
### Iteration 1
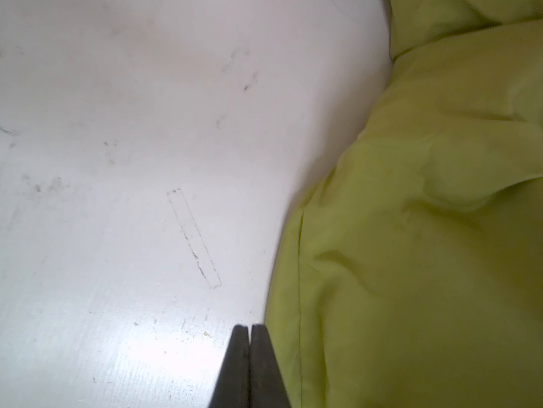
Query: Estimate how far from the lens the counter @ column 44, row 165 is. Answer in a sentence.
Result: The camera is 17.1 cm from the counter @ column 44, row 165.
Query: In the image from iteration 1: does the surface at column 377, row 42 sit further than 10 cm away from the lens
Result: Yes.
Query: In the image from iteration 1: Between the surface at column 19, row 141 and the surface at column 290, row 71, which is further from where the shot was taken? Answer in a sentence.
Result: The surface at column 290, row 71 is the farther one.

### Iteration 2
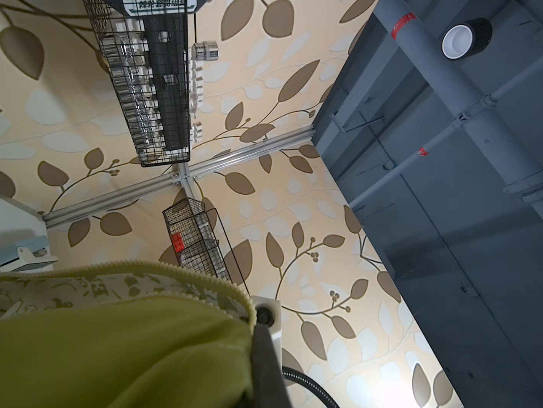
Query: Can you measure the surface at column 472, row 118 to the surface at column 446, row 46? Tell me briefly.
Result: Around 42.0 cm.
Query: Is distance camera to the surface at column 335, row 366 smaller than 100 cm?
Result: Yes.
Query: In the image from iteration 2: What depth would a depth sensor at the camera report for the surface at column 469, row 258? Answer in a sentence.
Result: The depth is 282.9 cm.

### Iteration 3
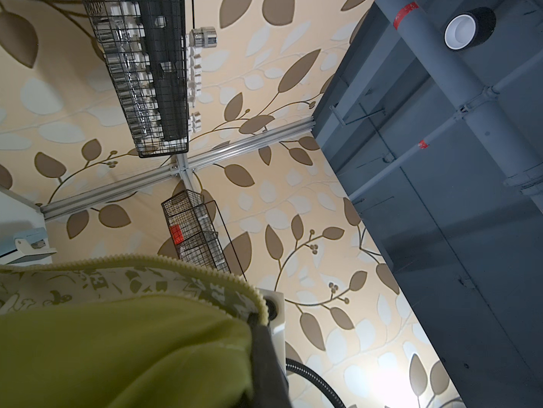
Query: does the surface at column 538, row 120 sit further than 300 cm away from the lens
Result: No.
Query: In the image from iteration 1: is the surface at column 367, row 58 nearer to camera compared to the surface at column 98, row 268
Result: No.
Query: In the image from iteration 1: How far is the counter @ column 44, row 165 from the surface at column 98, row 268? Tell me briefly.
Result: Looks like 8.1 cm.

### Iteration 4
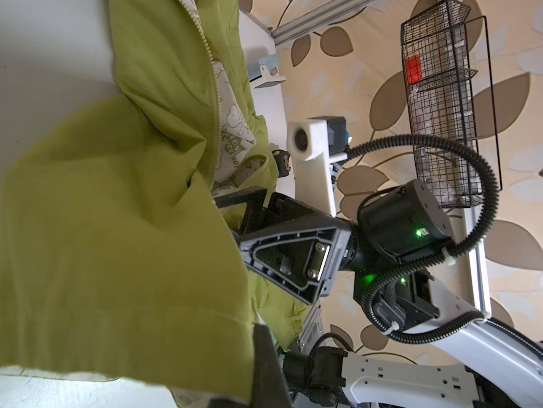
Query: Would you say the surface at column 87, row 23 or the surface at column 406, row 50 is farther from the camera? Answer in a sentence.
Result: I think the surface at column 406, row 50.
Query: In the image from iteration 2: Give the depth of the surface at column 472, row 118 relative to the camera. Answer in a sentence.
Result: It's 158.9 cm away.
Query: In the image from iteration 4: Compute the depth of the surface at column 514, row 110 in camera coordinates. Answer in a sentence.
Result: Its depth is about 59.0 cm.
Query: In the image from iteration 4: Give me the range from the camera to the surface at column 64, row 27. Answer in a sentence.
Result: The depth is 24.0 cm.
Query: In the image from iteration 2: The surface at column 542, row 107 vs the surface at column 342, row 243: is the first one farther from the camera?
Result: Yes.
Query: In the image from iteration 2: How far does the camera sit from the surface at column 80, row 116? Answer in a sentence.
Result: I'd say 48.6 cm.
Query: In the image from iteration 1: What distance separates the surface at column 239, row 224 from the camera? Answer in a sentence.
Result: I'd say 23.9 cm.
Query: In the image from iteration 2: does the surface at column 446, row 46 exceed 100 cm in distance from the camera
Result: Yes.
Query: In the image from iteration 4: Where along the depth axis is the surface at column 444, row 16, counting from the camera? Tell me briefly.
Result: Estimated at 58.4 cm.
